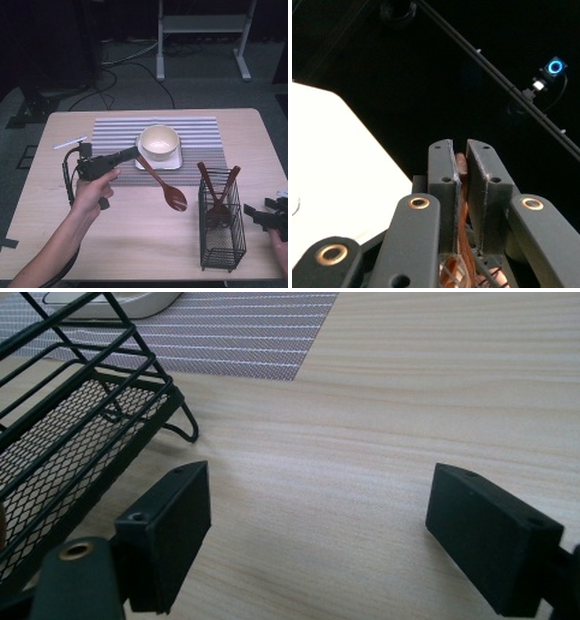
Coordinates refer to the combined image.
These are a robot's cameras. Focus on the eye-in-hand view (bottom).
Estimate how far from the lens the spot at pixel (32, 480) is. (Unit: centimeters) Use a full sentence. The distance from the camera to the spot at pixel (32, 480) is 16.5cm.
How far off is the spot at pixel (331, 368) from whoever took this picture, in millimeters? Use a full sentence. Seen from the camera, the spot at pixel (331, 368) lies at a depth of 161mm.
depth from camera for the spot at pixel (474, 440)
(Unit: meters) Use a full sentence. Along the camera's viewing axis, the spot at pixel (474, 440) is 0.119m out.
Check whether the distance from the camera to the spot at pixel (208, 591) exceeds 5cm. Yes
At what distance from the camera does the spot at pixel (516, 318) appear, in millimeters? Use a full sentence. The spot at pixel (516, 318) is at a depth of 149mm.
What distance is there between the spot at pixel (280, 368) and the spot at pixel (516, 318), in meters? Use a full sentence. The direct distance between the spot at pixel (280, 368) and the spot at pixel (516, 318) works out to 0.123m.
